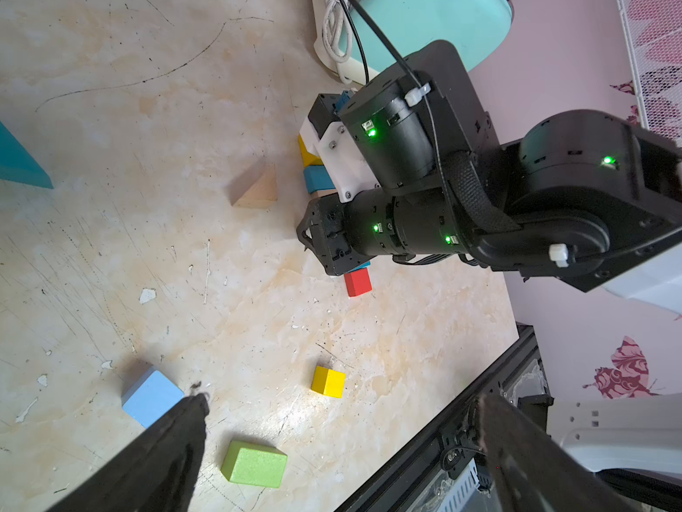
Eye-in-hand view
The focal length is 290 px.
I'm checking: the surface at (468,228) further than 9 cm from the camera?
Yep.

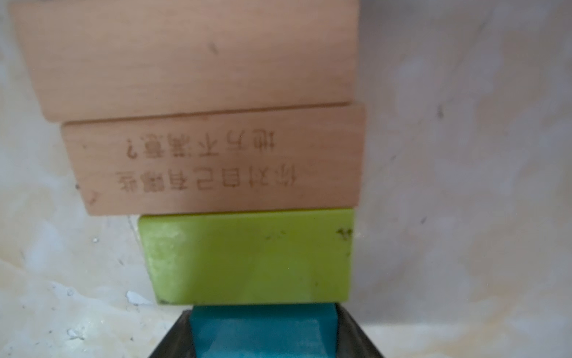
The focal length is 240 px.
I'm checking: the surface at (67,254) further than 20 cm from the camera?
Nope.

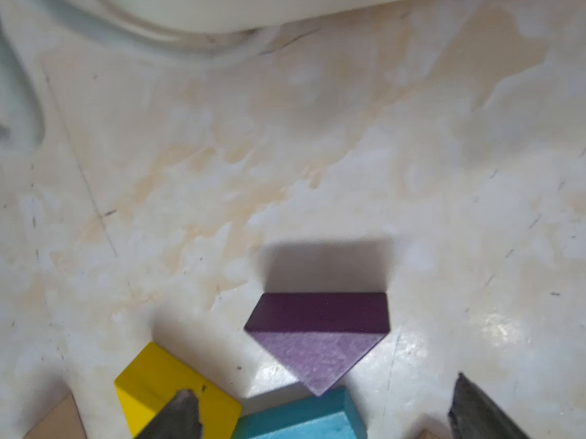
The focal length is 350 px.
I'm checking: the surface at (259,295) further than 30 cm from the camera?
Nope.

